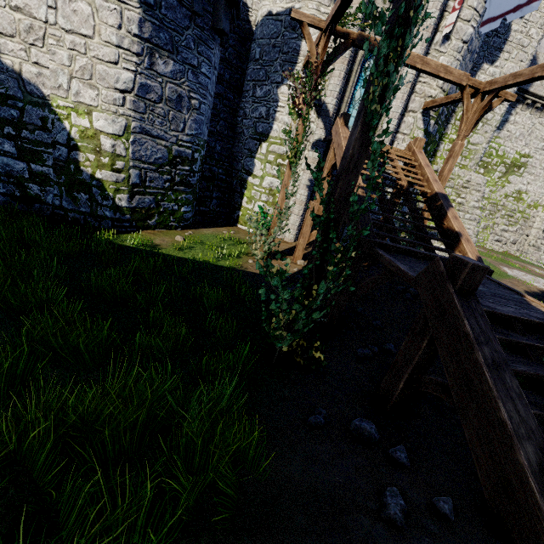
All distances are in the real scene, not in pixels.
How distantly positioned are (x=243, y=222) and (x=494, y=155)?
84.1ft

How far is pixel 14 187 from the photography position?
349 inches

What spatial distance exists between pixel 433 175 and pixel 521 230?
27.2 meters

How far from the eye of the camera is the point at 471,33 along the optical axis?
11.7m

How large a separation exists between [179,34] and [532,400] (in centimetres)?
1197

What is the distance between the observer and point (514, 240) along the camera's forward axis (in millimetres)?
27609

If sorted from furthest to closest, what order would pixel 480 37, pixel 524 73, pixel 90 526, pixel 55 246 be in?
pixel 480 37 → pixel 524 73 → pixel 55 246 → pixel 90 526

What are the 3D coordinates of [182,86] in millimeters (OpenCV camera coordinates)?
(-3050, -6316, 9250)

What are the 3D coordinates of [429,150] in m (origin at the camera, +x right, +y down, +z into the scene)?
(8.34, -6.40, 14.38)

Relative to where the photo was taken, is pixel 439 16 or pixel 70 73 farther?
pixel 439 16

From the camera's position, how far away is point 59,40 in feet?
24.7

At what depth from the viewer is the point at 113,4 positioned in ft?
24.1

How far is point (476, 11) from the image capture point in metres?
11.3

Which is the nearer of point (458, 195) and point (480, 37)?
point (480, 37)

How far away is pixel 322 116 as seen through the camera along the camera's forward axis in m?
11.9

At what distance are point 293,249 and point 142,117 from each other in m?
7.74

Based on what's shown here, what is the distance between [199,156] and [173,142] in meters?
1.59

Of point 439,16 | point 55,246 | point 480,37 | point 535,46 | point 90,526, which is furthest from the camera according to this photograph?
point 535,46

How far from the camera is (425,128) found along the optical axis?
509 inches

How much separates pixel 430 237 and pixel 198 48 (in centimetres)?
954

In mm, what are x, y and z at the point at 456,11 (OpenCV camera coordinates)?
(7487, -10551, 11016)

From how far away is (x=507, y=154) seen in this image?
987 inches

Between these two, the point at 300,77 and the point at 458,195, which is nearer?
the point at 300,77
